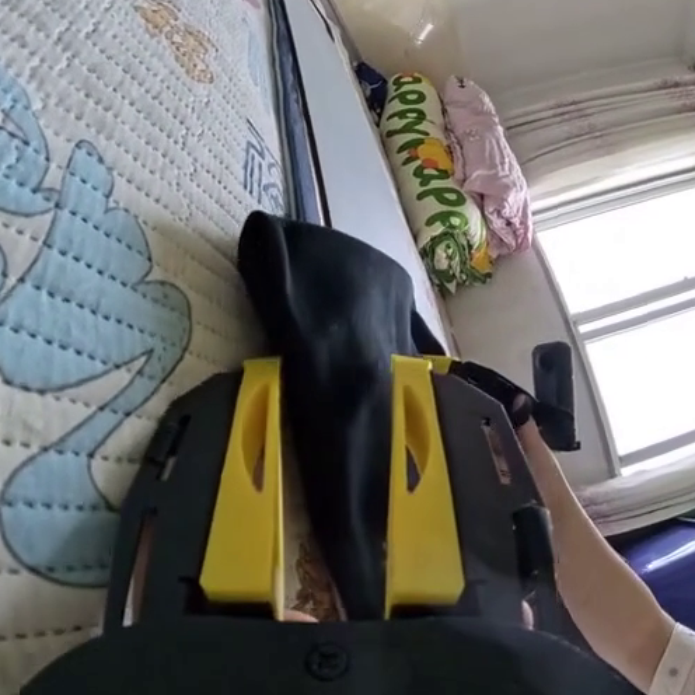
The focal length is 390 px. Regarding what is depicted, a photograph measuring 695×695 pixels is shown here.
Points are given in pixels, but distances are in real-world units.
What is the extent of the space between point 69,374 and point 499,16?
2.446 meters

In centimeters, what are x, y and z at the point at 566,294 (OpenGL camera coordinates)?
(113.6, 27.3, -185.5)

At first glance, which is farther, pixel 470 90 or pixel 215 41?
pixel 470 90

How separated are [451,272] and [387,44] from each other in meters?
1.215

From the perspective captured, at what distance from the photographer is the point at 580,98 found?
1.736m

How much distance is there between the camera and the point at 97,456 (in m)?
0.081

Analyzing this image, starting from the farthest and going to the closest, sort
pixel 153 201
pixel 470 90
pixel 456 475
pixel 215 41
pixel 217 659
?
pixel 470 90 → pixel 215 41 → pixel 153 201 → pixel 456 475 → pixel 217 659

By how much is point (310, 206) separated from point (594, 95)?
241.4 centimetres

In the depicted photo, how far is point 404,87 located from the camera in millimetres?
1541

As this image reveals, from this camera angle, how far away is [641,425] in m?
1.517

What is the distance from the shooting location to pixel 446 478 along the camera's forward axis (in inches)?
3.16

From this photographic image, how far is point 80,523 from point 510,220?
1.675 m

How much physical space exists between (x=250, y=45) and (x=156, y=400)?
32.7 centimetres

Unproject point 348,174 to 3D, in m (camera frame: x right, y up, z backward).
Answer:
(0.002, 0.195, -0.421)

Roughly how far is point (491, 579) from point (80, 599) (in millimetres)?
83

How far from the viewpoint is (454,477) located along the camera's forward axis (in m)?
0.080

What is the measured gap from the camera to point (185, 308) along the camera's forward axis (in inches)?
5.13

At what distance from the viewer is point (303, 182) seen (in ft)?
0.899

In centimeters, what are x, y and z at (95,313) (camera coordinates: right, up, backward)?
(-6.8, 1.0, -9.4)

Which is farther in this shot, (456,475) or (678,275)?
(678,275)

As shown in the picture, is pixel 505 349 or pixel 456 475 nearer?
pixel 456 475

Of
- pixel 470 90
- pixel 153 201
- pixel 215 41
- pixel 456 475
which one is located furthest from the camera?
pixel 470 90

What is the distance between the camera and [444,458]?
8.5cm
